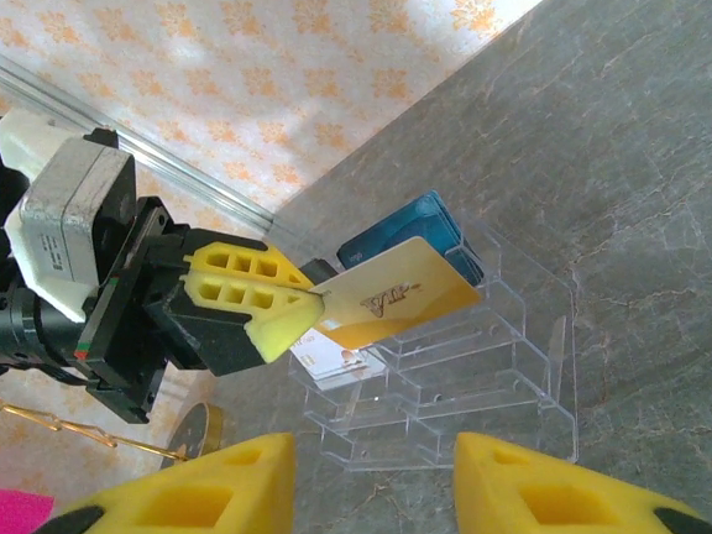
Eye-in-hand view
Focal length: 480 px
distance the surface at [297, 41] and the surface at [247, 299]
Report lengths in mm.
483 mm
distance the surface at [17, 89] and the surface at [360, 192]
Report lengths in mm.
580 mm
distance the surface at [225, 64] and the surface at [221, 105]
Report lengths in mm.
80 mm
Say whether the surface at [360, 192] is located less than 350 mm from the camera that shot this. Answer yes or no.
No.
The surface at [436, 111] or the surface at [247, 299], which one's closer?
The surface at [247, 299] is closer.
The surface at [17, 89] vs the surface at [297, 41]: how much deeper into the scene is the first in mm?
Looks like 167 mm.
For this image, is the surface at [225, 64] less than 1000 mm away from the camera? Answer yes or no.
Yes.
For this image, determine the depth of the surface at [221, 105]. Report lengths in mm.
That's 738 mm.
